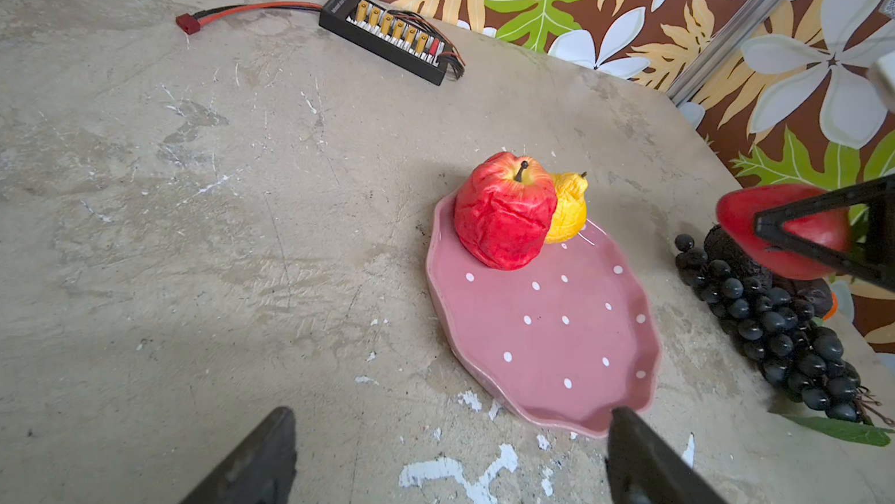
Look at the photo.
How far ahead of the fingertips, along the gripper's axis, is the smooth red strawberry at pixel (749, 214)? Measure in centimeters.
Approx. 16.8cm.
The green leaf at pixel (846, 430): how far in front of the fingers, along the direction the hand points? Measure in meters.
About 0.144m, forward only.
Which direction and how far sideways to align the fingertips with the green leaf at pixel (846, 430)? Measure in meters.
Around 0.325m to the right.
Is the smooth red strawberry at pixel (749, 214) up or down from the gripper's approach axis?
You'd move down.
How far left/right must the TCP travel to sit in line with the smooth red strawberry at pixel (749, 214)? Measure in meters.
Roughly 0.199m to the right.
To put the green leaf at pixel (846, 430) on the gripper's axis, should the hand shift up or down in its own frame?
Go down.
